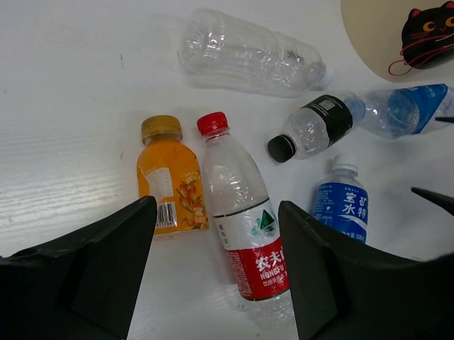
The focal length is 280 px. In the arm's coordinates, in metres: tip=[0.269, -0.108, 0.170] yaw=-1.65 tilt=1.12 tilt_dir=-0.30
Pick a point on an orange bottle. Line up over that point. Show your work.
Orange bottle: pixel (167, 166)
Where the gripper would land: (176, 211)
Gap right in the image ≈ -0.006 m
Gap up in the image ≈ 0.040 m
Image right, in the arm's axes = (cos(yaw), sin(yaw)) = (cos(-1.65), sin(-1.65)) = (-0.079, -0.997)
Image up, in the arm's axes = (-sin(yaw), cos(yaw)) = (0.997, -0.079)
Move = gap right · image right + gap up · image up = -0.006 · (-0.079, -0.997) + 0.040 · (0.997, -0.079) = (0.040, 0.003) m
Target = tip + move = (0.269, -0.108) + (0.040, 0.003) = (0.309, -0.105) m
Length of the move = √(0.040² + 0.003²) = 0.040 m
Lined up to begin with (within 0.02 m)? 0.040 ≥ 0.02, so no
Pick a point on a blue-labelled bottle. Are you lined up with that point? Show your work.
Blue-labelled bottle: pixel (341, 202)
Where the gripper would land: (176, 211)
Gap right in the image ≈ 0.199 m
Gap up in the image ≈ 0.017 m
Image right, in the arm's axes = (cos(yaw), sin(yaw)) = (cos(-1.65), sin(-1.65)) = (-0.079, -0.997)
Image up, in the arm's axes = (-sin(yaw), cos(yaw)) = (0.997, -0.079)
Move = gap right · image right + gap up · image up = 0.199 · (-0.079, -0.997) + 0.017 · (0.997, -0.079) = (0.001, -0.200) m
Target = tip + move = (0.269, -0.108) + (0.001, -0.200) = (0.270, -0.308) m
Length of the move = √(0.001² + (-0.200)²) = 0.200 m
Lined up (within 0.02 m)? 0.200 ≥ 0.02, so no
